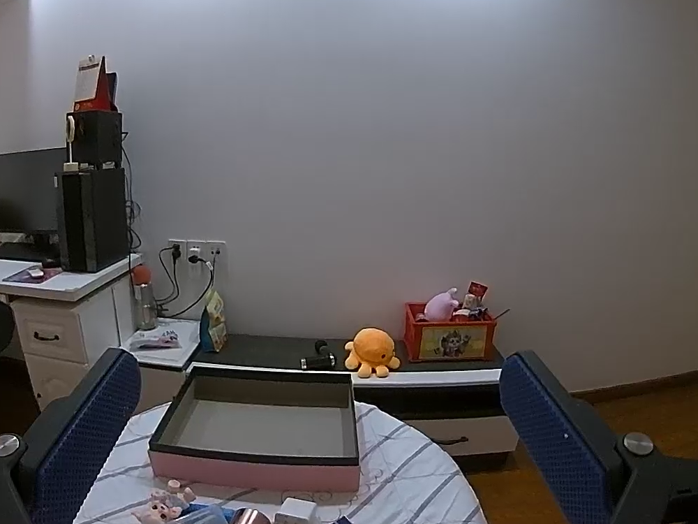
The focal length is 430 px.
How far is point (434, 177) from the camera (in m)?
1.609
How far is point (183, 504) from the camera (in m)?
0.408
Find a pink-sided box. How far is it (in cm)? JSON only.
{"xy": [257, 429], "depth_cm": 61.7}
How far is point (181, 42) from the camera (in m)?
1.572
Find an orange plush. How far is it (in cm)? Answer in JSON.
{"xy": [370, 350], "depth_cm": 141.9}
